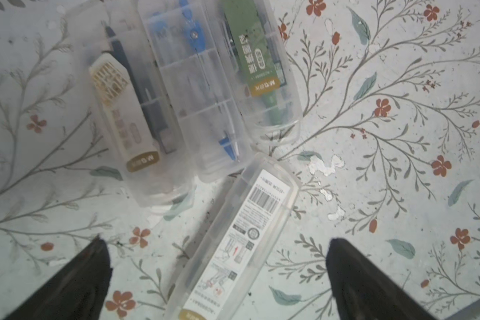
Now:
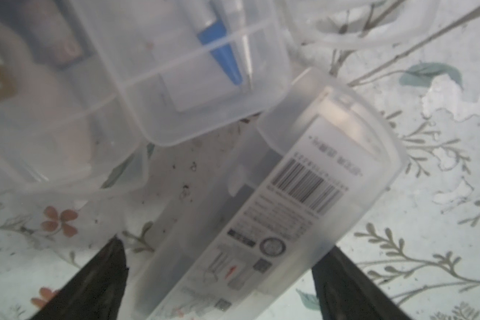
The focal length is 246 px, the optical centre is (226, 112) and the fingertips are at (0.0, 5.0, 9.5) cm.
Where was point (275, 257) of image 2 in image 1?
[255, 239]
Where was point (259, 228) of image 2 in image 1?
[246, 222]
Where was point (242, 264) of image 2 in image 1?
[240, 245]
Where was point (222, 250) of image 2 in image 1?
[231, 237]
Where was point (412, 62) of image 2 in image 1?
[300, 150]
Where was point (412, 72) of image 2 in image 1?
[301, 154]
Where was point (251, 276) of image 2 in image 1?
[245, 253]
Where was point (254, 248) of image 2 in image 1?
[245, 235]
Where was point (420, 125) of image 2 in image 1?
[311, 178]
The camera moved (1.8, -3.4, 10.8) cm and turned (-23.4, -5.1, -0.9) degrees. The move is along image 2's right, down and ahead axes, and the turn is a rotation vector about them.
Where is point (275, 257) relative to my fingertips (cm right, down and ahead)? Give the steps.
Match in image 1: (255, 239)
Lens distortion: small
With the camera's turn undone = (255, 239) rotated by (23.4, 5.1, 0.9) degrees = (272, 130)
Disparity in y = 130 - 257 = -127 px
Pixels from centre = 130 - 112 = 18 px
Depth = (focal length * move down - pixels from centre * move ahead) / disparity = (246 * (-3.4) - 18 * 10.8) / (-127) = (-836.4 - 194.4) / (-127) = -1030.8 / (-127) = 8.1 cm
Right of the camera ~ 1.6 cm
Down from the camera ~ 4.5 cm
From the fingertips = (right, down, depth) - fingertips = (1.6, 4.5, 8.1) - (0.0, 5.0, 9.5) = (1.6, -0.5, -1.4) cm
Between the fingers? maybe
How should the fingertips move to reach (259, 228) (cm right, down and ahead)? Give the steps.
Match in image 1: (246, 222)
Lens distortion: small
With the camera's turn undone = (246, 222) rotated by (23.4, 5.1, 0.9) degrees = (265, 116)
Disparity in y = 116 - 228 = -112 px
Pixels from centre = 116 - 112 = 4 px
Depth = (focal length * move down - pixels from centre * move ahead) / disparity = (246 * (-3.4) - 4 * 10.8) / (-112) = (-836.4 - 43.2) / (-112) = -879.6 / (-112) = 7.9 cm
Right of the camera ~ 1.1 cm
Down from the camera ~ 3.5 cm
From the fingertips = (right, down, depth) - fingertips = (1.1, 3.5, 7.9) - (0.0, 5.0, 9.5) = (1.1, -1.5, -1.6) cm
Between the fingers? no
